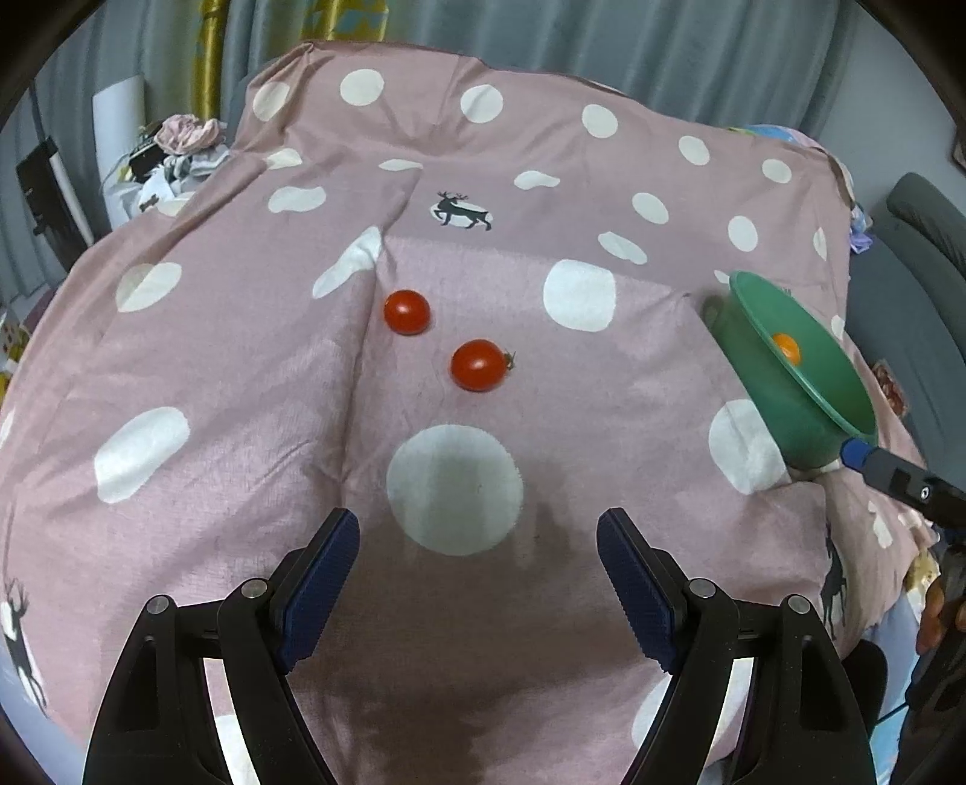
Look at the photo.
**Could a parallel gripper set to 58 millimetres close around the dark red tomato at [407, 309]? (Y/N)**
Y

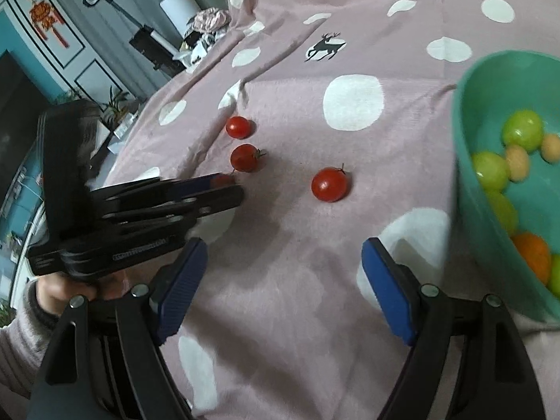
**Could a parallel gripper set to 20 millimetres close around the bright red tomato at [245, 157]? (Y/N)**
N

